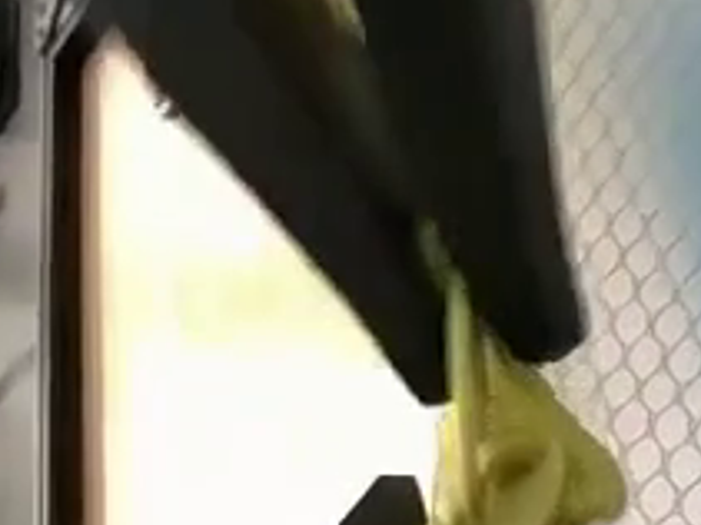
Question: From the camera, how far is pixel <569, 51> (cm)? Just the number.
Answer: 34.5

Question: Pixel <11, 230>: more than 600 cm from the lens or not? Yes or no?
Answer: No

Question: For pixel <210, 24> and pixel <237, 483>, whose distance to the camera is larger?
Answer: pixel <237, 483>

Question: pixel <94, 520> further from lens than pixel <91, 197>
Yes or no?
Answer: No

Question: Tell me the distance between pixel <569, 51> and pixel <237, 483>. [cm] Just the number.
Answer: 23.5

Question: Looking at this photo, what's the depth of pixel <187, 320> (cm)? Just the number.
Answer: 53.2

